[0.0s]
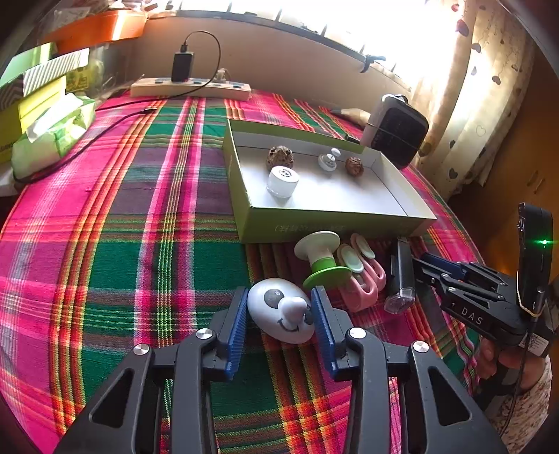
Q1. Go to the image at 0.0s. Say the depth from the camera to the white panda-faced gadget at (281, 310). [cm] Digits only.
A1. 10.9

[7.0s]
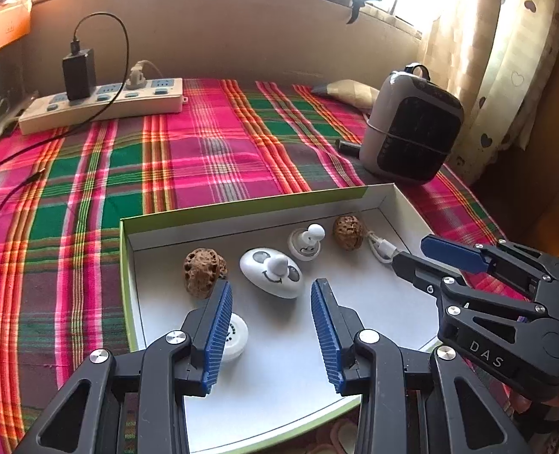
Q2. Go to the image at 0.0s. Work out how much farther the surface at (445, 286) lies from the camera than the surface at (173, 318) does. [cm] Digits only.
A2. 2.9

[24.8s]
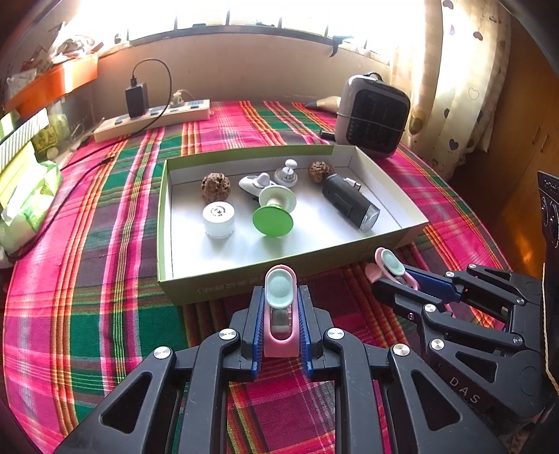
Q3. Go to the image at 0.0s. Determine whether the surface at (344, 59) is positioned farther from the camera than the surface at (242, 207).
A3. yes

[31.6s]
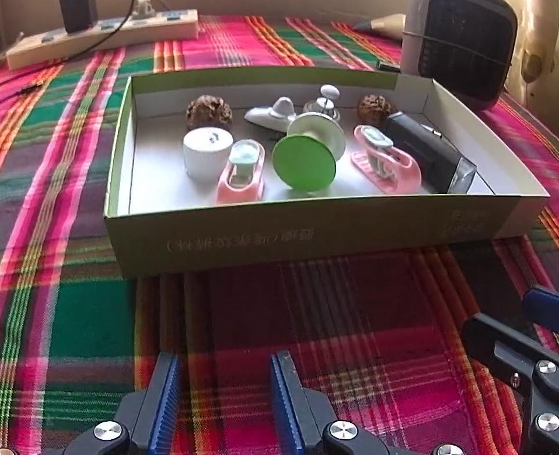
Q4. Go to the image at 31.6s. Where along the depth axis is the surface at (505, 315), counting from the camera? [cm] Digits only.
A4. 15.5

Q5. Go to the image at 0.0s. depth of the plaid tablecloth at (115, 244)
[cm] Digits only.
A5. 11.9

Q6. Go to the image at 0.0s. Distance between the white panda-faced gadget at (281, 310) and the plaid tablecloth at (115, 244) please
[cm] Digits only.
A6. 12.1

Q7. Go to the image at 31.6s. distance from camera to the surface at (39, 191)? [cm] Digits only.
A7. 17.7

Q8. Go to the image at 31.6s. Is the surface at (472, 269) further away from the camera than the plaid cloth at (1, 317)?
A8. yes

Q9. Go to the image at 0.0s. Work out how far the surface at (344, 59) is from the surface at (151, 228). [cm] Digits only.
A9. 68.6

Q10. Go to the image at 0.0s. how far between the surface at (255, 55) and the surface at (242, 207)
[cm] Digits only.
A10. 56.2

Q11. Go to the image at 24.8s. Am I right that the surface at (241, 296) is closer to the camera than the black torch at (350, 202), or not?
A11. yes

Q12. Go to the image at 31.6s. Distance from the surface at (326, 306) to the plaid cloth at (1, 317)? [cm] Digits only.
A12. 14.4

